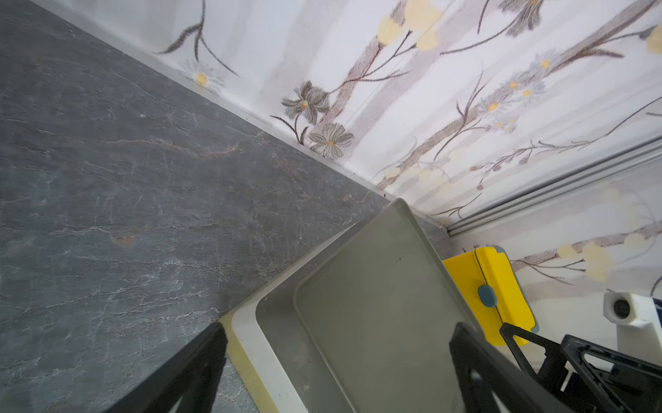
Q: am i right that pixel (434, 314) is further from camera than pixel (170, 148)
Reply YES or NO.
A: NO
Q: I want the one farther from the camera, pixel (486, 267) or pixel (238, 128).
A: pixel (486, 267)
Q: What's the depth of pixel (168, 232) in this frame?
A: 30.6 cm
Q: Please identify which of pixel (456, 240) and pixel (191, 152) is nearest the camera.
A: pixel (191, 152)
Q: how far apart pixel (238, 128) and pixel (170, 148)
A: 12.6 cm
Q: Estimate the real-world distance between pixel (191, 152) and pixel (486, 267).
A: 67.4 cm
